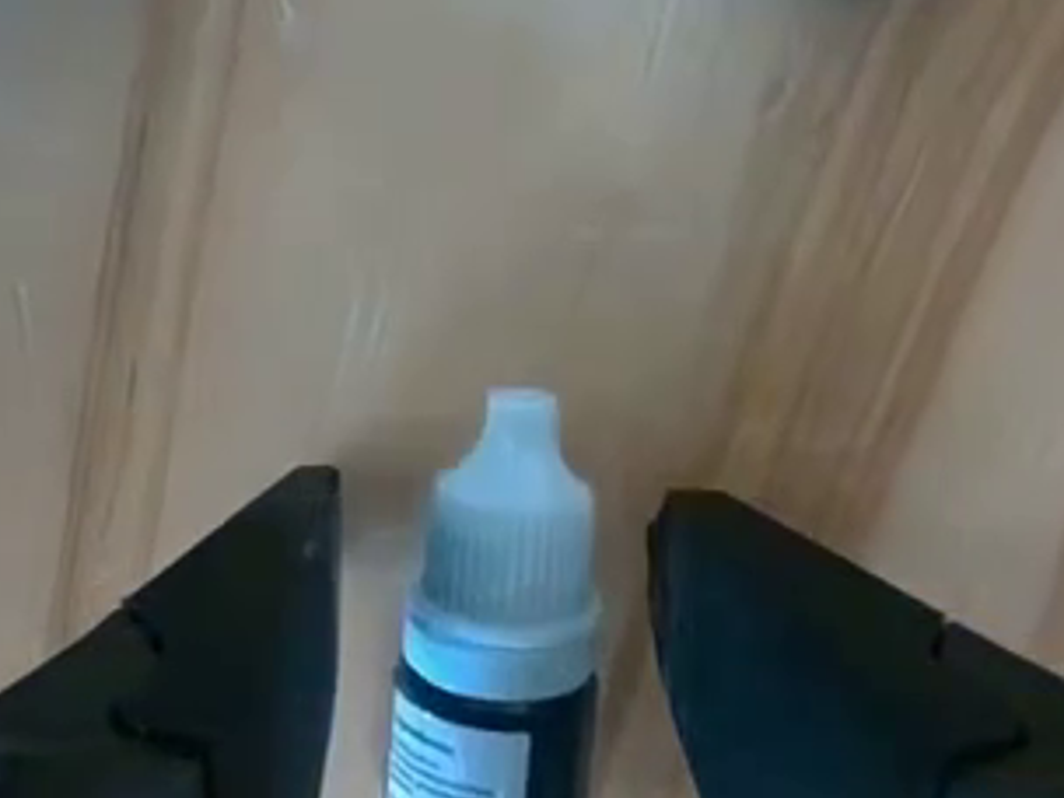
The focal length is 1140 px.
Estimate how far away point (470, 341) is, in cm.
11.1
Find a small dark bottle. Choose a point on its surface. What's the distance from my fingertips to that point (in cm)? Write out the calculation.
Where the fingertips would meet: pixel (507, 524), depth: about 11.0 cm
Small dark bottle: pixel (505, 610), depth: about 10.2 cm
Ahead = object depth - fingertip depth = 10.2 - 11.0 = -0.8 cm
Right of the fingertips: about -0.1 cm
Down from the fingertips: about 0.7 cm
Distance = sqrt(ahead^2 + right^2 + down^2) = sqrt((-0.8)^2 + (-0.1)^2 + 0.7^2) = 1.1 cm
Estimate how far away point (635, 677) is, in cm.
12.0
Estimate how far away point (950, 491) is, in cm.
11.8
